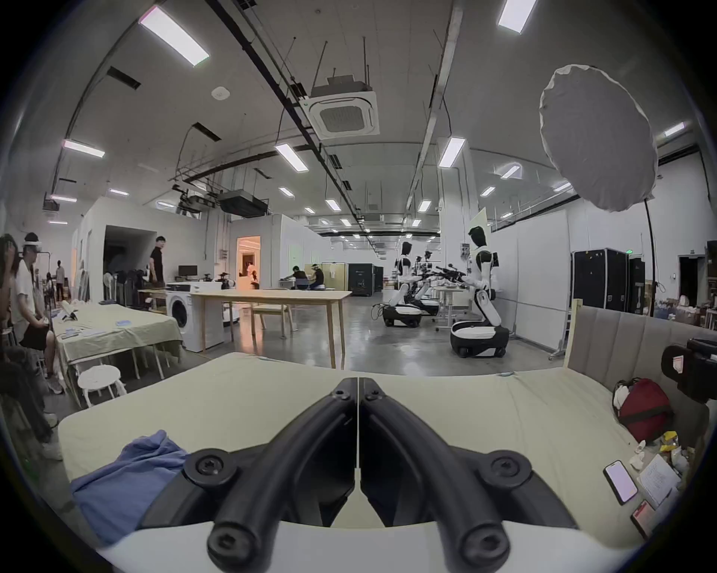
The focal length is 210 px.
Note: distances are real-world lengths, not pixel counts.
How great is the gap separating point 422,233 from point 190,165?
9.29 m

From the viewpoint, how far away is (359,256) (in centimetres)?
835.8

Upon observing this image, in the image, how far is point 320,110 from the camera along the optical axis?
231.1cm

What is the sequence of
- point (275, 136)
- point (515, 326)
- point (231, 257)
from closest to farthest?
point (515, 326) < point (275, 136) < point (231, 257)

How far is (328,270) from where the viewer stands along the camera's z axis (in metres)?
7.75

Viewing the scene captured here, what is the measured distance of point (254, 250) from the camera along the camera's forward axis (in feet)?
23.41

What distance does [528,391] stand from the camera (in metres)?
0.64

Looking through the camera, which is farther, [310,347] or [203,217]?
[203,217]

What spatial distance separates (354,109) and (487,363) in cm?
369.2

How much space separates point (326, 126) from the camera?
8.768 ft

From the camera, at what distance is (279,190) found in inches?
322.17

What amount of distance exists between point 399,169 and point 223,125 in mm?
6114

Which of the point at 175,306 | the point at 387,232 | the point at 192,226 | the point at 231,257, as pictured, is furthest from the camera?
the point at 387,232

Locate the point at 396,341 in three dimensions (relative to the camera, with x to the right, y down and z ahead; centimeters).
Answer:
(55.2, 80.2, 305.3)

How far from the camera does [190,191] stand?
5.09 meters

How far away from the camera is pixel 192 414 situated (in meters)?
0.50

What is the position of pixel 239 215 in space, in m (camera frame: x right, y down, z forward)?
(-4.200, -2.556, 6.482)

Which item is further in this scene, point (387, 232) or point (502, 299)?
point (387, 232)

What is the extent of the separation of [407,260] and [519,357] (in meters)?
2.42

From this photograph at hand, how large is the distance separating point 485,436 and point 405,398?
35.2cm

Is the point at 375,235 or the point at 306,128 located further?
the point at 375,235

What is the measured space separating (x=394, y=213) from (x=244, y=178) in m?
6.40

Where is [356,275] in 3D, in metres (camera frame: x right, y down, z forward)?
(-0.089, -0.431, 8.028)
